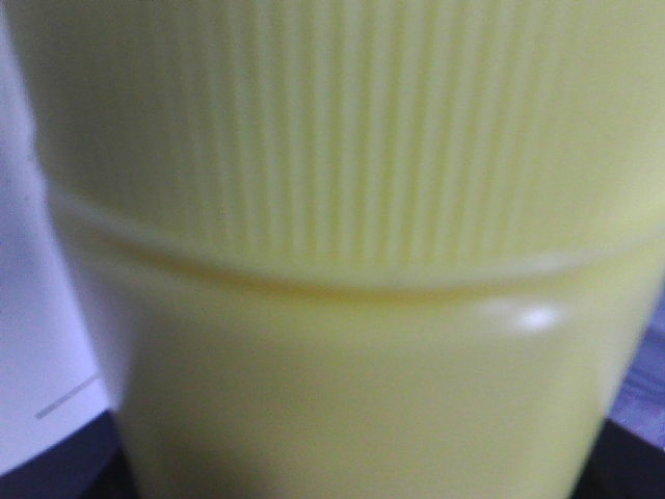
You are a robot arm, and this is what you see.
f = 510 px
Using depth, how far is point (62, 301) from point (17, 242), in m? 0.048 m
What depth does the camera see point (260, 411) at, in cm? 4.2 cm
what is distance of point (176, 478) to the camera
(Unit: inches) 2.6 in
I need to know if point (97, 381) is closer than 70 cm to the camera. yes
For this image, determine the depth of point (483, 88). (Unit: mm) 41 mm
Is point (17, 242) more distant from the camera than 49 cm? no
